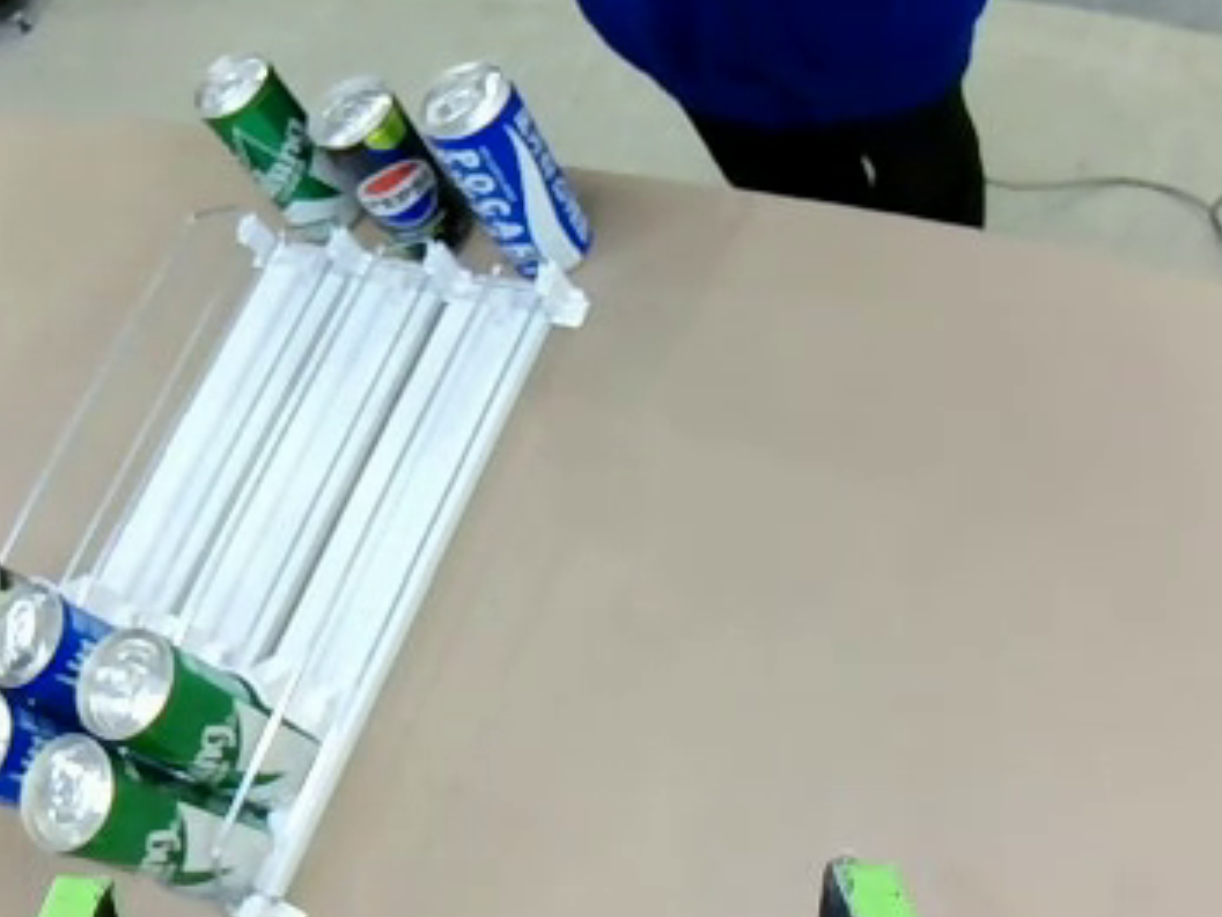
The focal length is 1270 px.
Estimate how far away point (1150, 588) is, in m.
0.516
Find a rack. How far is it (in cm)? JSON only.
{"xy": [258, 484], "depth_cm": 72.5}
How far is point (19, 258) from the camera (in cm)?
93.3
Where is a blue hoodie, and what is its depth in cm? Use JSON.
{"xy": [841, 8], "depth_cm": 81.2}
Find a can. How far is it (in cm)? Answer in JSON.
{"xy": [480, 130], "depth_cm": 61.4}
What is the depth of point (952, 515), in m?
0.567
